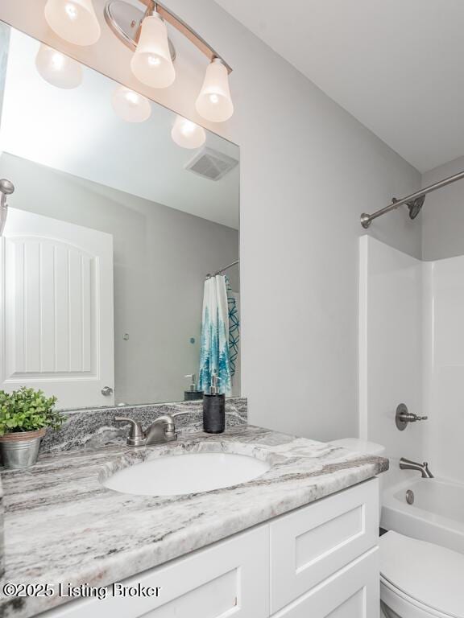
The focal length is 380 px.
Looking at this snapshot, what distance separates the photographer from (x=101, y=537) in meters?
0.53

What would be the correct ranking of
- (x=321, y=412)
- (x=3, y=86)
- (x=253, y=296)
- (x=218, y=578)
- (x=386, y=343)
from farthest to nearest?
1. (x=386, y=343)
2. (x=321, y=412)
3. (x=253, y=296)
4. (x=3, y=86)
5. (x=218, y=578)

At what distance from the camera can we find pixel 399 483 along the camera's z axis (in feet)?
6.85

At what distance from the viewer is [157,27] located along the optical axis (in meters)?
1.09

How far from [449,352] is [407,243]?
0.77 metres

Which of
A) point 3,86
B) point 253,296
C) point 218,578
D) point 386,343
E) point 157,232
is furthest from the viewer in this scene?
point 386,343

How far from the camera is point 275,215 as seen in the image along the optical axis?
157 cm

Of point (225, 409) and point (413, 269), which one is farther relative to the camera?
point (413, 269)

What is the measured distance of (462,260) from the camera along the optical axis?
2.48 meters

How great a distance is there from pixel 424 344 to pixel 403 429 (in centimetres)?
64

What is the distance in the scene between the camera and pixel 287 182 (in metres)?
1.64

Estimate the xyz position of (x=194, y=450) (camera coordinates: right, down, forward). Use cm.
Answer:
(-10, 39, 106)

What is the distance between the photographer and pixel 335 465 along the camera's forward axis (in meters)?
0.90

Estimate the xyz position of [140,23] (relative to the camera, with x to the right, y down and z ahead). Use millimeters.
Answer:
(-267, -835, 1118)

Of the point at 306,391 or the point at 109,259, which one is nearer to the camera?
the point at 109,259

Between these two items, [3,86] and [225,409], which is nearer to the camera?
[3,86]

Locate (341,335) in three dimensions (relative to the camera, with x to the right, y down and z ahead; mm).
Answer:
(541, 134, 1896)

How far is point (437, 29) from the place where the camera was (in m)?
1.55

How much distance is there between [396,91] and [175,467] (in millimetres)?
2017

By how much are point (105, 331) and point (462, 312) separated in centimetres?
231

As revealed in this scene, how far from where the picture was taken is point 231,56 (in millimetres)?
1458

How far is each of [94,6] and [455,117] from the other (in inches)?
77.1

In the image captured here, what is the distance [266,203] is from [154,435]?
3.20ft
